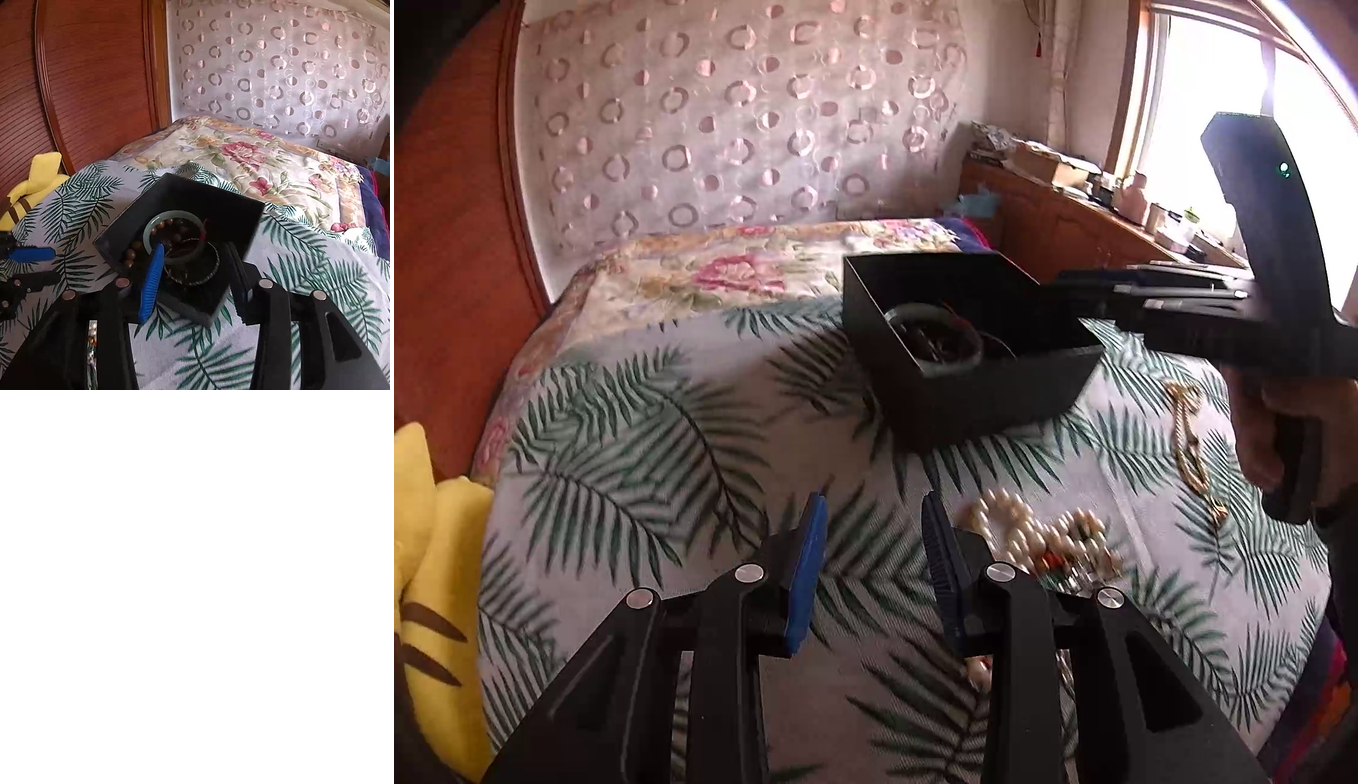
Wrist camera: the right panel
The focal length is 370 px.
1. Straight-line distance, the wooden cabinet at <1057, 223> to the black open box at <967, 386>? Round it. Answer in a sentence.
The estimated distance from the black open box at <967, 386> to the wooden cabinet at <1057, 223> is 168 centimeters.
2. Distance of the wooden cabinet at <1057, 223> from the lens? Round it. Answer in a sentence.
The wooden cabinet at <1057, 223> has a depth from the camera of 139 centimeters.
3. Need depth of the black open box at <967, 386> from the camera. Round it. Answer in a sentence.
The depth at the black open box at <967, 386> is 17 centimeters.
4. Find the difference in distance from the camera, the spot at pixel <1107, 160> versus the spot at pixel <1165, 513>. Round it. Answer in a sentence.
In this image, the spot at pixel <1107, 160> is behind the spot at pixel <1165, 513> by roughly 115 centimeters.
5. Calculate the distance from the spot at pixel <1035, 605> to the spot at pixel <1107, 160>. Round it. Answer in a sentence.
A straight line from the spot at pixel <1035, 605> to the spot at pixel <1107, 160> would be 220 centimeters long.
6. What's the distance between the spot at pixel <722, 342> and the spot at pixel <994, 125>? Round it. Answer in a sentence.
Measured point to point, the spot at pixel <722, 342> and the spot at pixel <994, 125> are 236 centimeters apart.
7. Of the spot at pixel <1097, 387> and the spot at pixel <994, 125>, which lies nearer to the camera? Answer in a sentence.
Of the spot at pixel <1097, 387> and the spot at pixel <994, 125>, the one in front from the camera's view is the spot at pixel <1097, 387>.
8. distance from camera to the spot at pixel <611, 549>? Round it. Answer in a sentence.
Relative to the camera, the spot at pixel <611, 549> sits at a depth of 14 centimeters.
